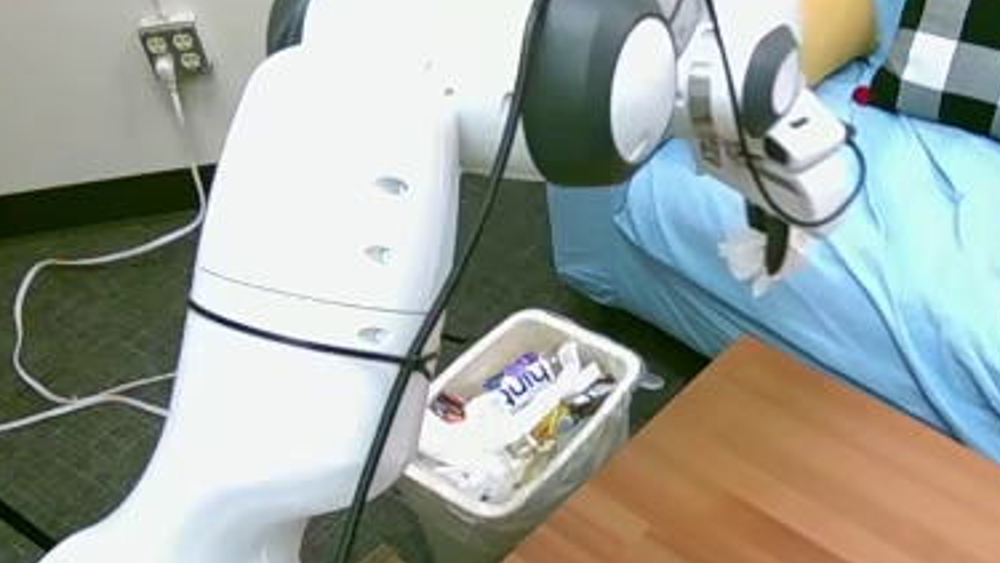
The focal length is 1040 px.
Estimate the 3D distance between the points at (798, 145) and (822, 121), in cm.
4.0
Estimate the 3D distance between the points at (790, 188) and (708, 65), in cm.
18.9
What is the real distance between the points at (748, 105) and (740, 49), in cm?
4.5
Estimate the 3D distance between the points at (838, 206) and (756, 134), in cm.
14.9
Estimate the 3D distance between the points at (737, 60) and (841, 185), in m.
0.188
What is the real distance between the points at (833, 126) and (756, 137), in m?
0.118
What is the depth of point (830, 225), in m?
0.994
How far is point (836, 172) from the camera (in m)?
0.972
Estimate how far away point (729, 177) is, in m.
1.086
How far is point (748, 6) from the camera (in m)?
0.866
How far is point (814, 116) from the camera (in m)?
0.971
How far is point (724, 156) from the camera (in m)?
1.074
